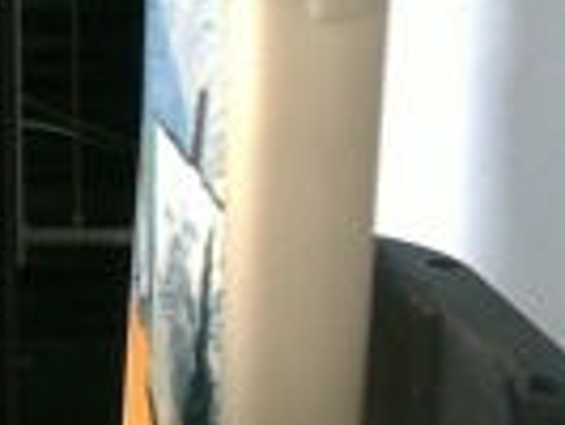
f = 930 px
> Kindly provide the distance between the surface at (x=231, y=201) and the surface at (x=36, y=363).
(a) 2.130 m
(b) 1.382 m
b
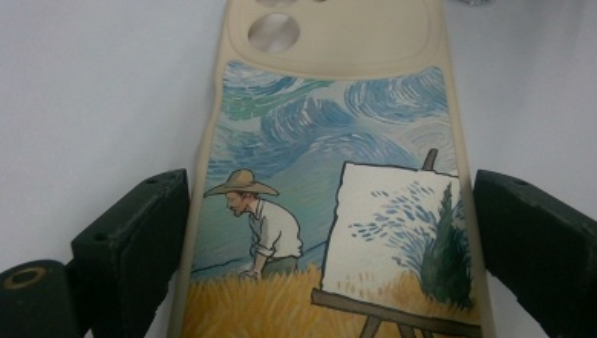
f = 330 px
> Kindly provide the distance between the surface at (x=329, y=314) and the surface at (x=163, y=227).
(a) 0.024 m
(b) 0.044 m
b
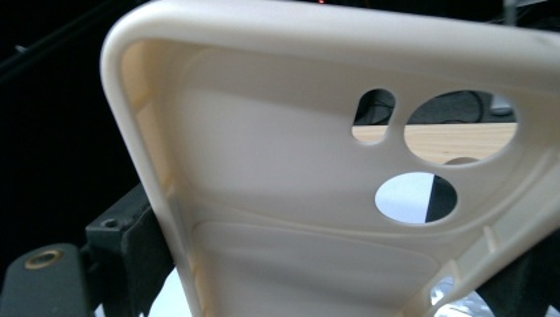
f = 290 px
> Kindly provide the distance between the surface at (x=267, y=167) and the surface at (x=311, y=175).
0.011 m
